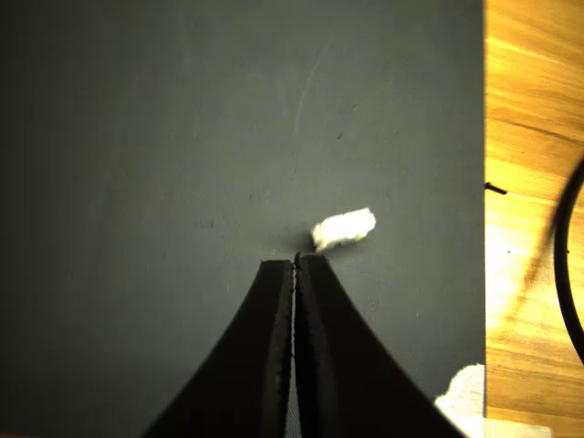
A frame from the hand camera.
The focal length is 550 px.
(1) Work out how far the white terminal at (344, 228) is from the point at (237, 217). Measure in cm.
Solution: 7.2
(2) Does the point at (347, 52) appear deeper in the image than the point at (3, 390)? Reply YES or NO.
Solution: YES
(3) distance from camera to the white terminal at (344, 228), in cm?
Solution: 27.8
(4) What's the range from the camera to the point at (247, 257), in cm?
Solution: 31.0
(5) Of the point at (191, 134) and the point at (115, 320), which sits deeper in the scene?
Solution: point at (191, 134)
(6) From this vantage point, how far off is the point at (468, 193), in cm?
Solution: 34.2
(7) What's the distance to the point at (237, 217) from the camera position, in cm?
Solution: 32.0
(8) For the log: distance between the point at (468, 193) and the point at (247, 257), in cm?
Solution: 14.2
